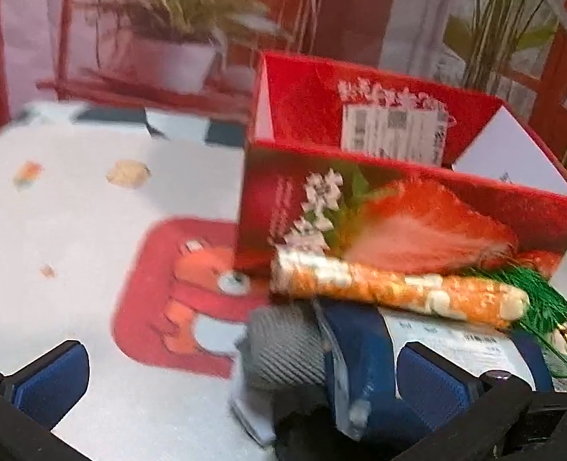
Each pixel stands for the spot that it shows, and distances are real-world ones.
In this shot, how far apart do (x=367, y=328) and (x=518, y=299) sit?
0.098 metres

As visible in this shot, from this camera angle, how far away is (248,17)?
2.132 feet

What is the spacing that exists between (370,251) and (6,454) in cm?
32.9

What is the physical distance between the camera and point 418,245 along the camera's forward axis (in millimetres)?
364

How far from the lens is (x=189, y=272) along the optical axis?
1.262ft

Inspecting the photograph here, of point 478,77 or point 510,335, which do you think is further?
point 478,77

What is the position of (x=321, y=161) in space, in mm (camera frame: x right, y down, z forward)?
(26, -48, 328)

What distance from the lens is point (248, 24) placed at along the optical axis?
65.6 centimetres

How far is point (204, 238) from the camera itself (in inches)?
16.58

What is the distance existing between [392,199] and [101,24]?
56.7 cm

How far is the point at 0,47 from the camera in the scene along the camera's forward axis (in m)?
0.664

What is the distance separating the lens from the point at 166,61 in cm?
69.6

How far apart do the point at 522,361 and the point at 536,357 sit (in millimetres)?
16

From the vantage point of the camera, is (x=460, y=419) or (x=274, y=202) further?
(x=274, y=202)

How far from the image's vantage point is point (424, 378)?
0.395 feet

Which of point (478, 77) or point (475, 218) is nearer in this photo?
point (475, 218)

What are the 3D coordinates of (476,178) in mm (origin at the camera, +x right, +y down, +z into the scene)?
(143, -38, 331)

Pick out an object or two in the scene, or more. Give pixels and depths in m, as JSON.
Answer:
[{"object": "carrot toy", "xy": [399, 290], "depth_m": 0.278}, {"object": "open red box", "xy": [403, 214], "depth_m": 0.348}, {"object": "grey-and-blue roll", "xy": [354, 363], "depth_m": 0.246}, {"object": "desk", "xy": [25, 247], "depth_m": 0.373}]
